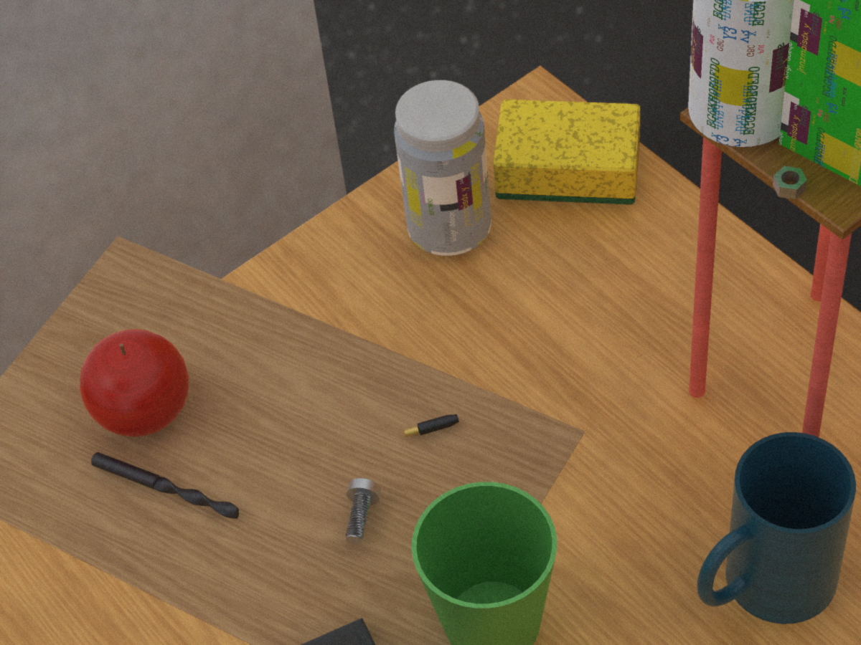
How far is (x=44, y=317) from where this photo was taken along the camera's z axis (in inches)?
73.47

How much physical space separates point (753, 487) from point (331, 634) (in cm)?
28.6

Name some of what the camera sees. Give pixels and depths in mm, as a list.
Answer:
- bolt (361,504): 1265 mm
- cup (486,562): 1222 mm

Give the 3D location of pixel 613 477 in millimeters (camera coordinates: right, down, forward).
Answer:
(125, 106, 1283)

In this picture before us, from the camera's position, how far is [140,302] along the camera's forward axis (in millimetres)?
1407

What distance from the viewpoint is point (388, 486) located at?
129.2cm

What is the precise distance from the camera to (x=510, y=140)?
142.3cm

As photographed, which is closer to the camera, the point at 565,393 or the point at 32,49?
the point at 565,393

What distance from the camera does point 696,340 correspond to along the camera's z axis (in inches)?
49.82

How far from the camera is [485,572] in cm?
122.9

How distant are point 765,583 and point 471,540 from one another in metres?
0.187

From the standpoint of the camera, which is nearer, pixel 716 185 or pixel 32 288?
pixel 716 185

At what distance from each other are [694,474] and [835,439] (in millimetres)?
101

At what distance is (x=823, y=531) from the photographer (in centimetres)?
111.9

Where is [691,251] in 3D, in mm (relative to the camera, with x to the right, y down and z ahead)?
(194, -53, 1397)

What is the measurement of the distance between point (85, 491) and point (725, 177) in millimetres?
1151

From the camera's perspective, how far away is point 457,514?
3.873 feet

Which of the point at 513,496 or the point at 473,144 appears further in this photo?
the point at 473,144
